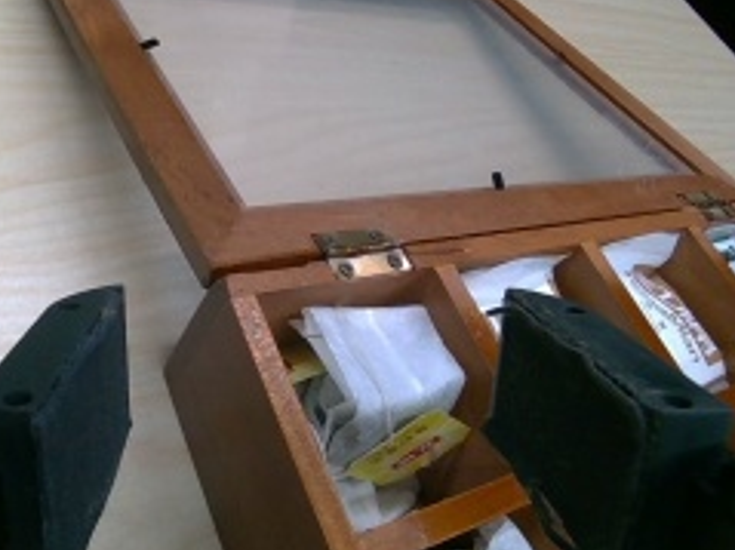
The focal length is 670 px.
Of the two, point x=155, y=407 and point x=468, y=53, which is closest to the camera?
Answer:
point x=155, y=407
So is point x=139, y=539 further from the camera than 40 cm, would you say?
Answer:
no
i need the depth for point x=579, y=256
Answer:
approximately 22.5 cm
